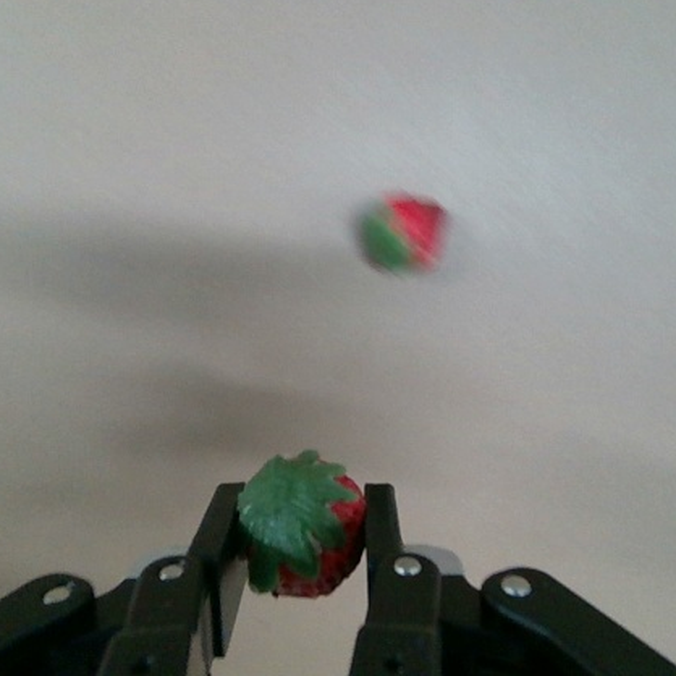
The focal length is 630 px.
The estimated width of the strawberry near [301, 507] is 0.028 metres.
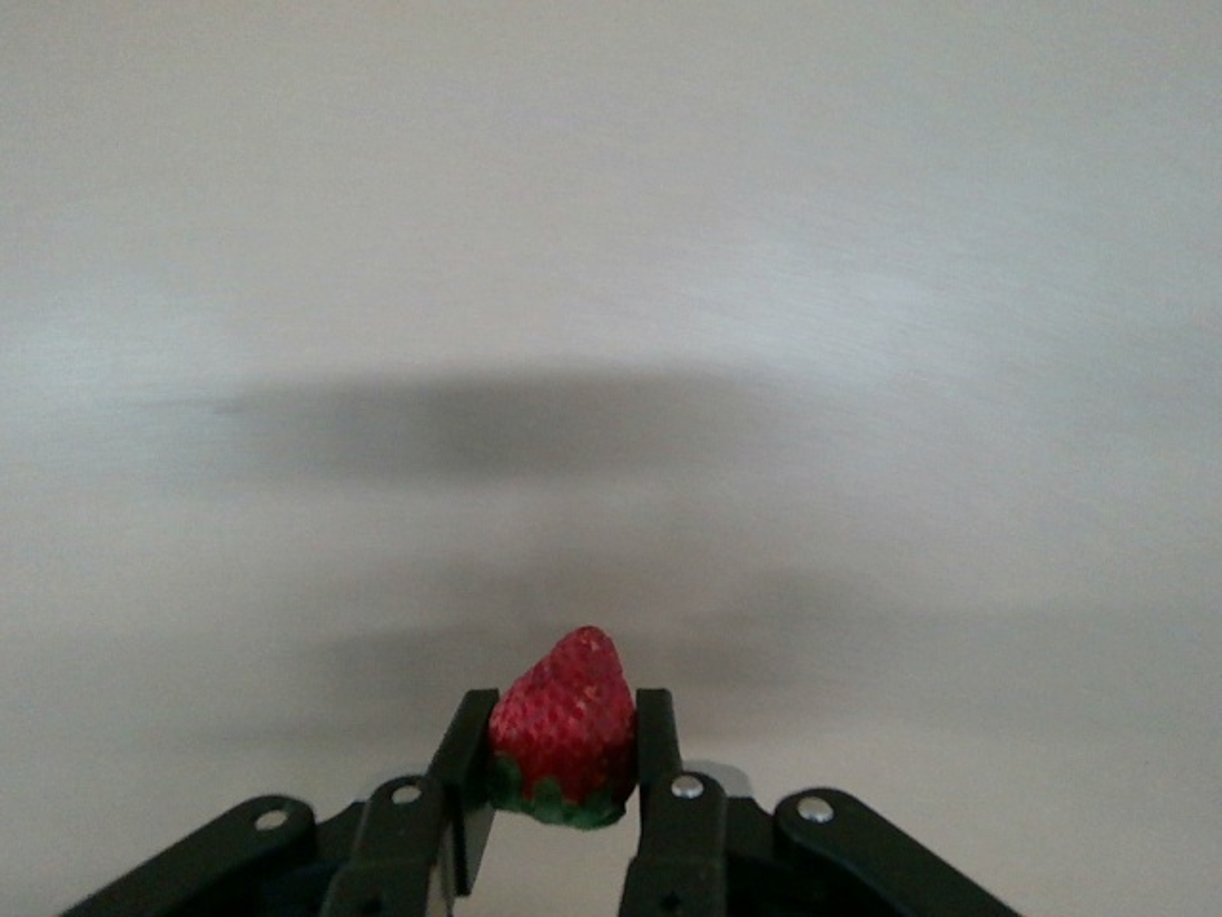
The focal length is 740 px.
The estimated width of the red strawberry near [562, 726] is 0.029 metres.
